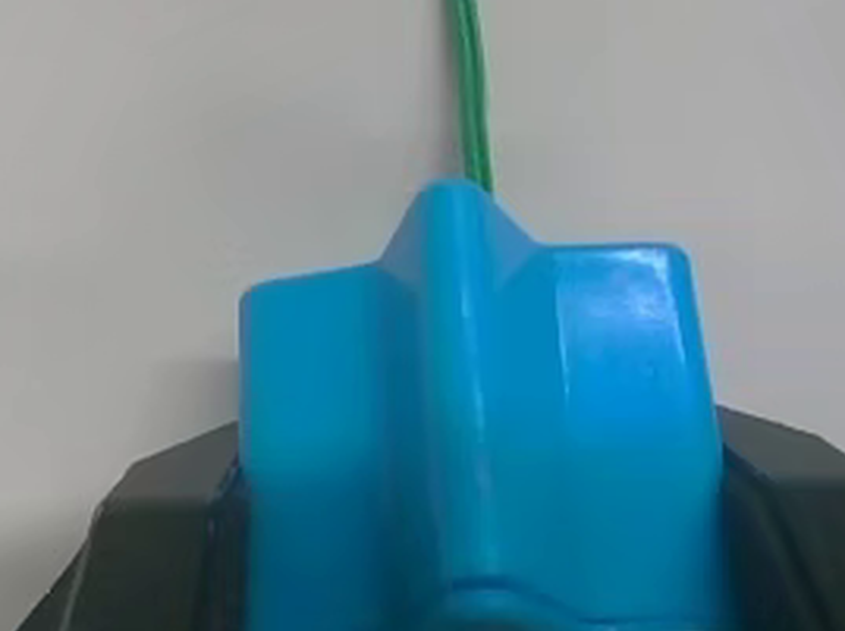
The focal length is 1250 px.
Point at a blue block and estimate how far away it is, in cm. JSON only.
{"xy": [482, 444], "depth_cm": 7.4}
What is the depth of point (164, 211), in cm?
11.1
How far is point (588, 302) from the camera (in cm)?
8.4
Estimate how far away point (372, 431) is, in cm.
8.2
